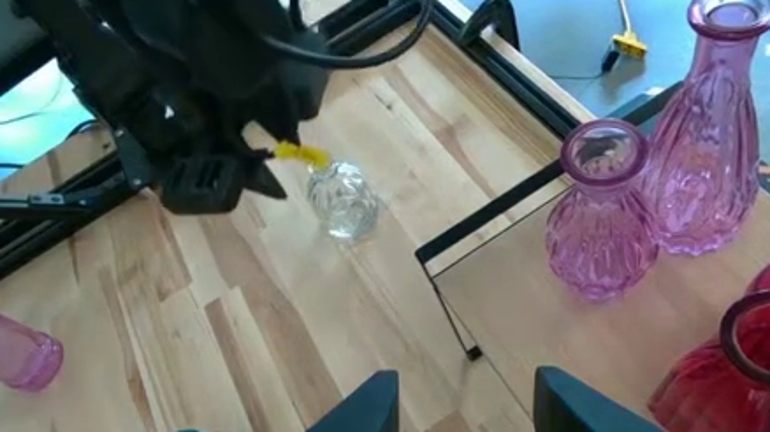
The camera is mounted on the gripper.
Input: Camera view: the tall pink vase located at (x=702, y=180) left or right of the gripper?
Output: right
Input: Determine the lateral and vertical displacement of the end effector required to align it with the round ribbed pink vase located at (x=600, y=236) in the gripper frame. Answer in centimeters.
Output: 8.5 cm to the right, 2.0 cm down
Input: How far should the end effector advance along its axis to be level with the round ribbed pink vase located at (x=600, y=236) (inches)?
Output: 7.5 in
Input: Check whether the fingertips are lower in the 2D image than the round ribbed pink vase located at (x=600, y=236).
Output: yes
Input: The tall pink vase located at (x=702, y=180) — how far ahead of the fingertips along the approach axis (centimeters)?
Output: 20.1 cm
